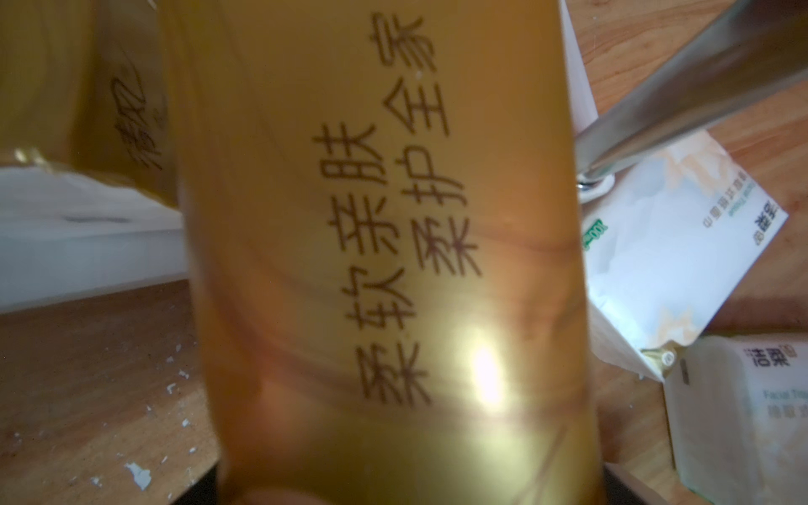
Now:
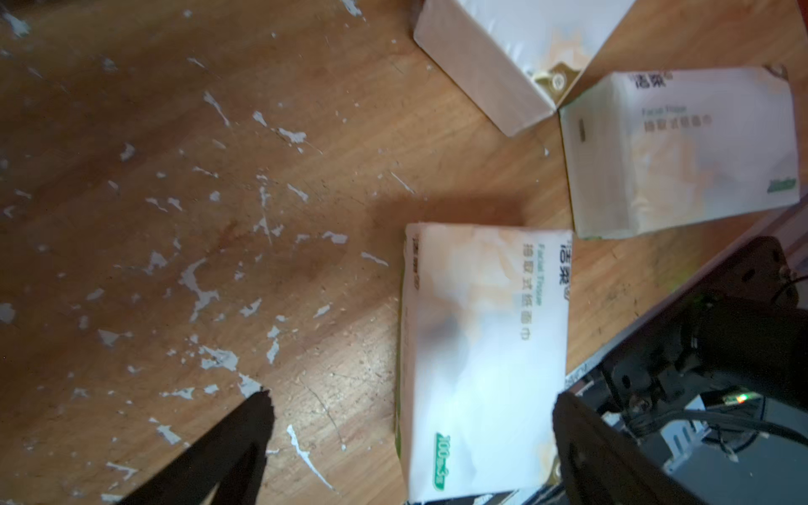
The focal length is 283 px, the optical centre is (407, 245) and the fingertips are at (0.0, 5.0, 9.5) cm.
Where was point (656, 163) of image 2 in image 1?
[786, 455]
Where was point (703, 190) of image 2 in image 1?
out of view
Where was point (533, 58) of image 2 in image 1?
[642, 335]
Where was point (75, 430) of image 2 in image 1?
out of view
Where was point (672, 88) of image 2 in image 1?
[797, 368]
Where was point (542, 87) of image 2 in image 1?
[650, 359]
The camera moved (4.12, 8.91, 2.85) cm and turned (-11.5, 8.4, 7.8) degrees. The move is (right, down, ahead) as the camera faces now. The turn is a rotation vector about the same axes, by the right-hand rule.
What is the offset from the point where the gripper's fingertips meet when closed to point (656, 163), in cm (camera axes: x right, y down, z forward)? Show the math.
Same point in image 1: (786, 455)
Lens distortion: small, but non-square pixels can throw off triangulation
Depth by eye ≈ 17.0 cm
Right of the camera ≈ 15.0 cm
Down from the camera ≈ -4.6 cm
Offset = (right, down, depth) - fingertips = (15.0, -4.6, 17.0) - (0.0, 5.0, 9.5) = (15.0, -9.6, 7.5) cm
Would closing now pinch that exact spot? no
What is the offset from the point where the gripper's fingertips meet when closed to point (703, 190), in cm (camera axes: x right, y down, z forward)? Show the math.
Same point in image 1: out of view, so can't triangulate
Depth by eye ≈ 17.4 cm
Right of the camera ≈ 18.2 cm
Down from the camera ≈ -3.2 cm
Offset = (right, down, depth) - fingertips = (18.2, -3.2, 17.4) - (0.0, 5.0, 9.5) = (18.2, -8.2, 7.9) cm
Would closing now pinch that exact spot? no
